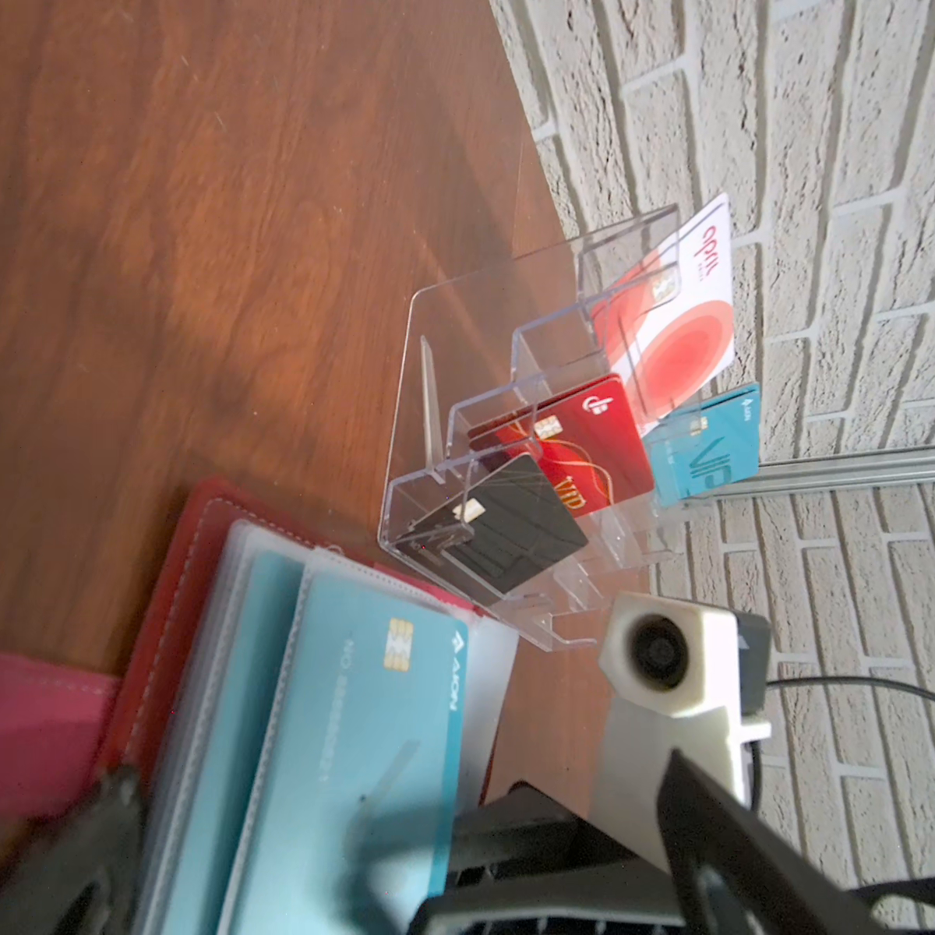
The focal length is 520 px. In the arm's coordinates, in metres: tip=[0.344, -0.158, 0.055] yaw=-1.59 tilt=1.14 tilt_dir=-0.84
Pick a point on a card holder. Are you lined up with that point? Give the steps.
Card holder: at (161, 632)
Going straight down, the gripper lands at: (311, 773)
Gap right in the image ≈ -0.018 m
Gap up in the image ≈ 0.026 m
Image right, in the arm's axes = (cos(yaw), sin(yaw)) = (cos(-1.59), sin(-1.59)) = (-0.019, -1.000)
Image up, in the arm's axes = (-sin(yaw), cos(yaw)) = (1.000, -0.019)
Move = gap right · image right + gap up · image up = -0.018 · (-0.019, -1.000) + 0.026 · (1.000, -0.019) = (0.026, 0.018) m
Target = tip + move = (0.344, -0.158) + (0.026, 0.018) = (0.370, -0.140) m
Distance to move = √(0.026² + 0.018²) = 0.032 m
Lined up (within 0.02 m)? 0.032 ≥ 0.02, so no
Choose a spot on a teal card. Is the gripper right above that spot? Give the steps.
Teal card: at (364, 729)
Going straight down, the gripper lands at: (311, 773)
Gap right in the image ≈ 0.014 m
Gap up in the image ≈ 0.005 m
Image right, in the arm's axes = (cos(yaw), sin(yaw)) = (cos(-1.59), sin(-1.59)) = (-0.019, -1.000)
Image up, in the arm's axes = (-sin(yaw), cos(yaw)) = (1.000, -0.019)
Move = gap right · image right + gap up · image up = 0.014 · (-0.019, -1.000) + 0.005 · (1.000, -0.019) = (0.005, -0.014) m
Target = tip + move = (0.344, -0.158) + (0.005, -0.014) = (0.349, -0.172) m
Distance to move = √(0.005² + (-0.014)²) = 0.015 m
Lined up (within 0.02 m)? 0.015 < 0.02, so yes
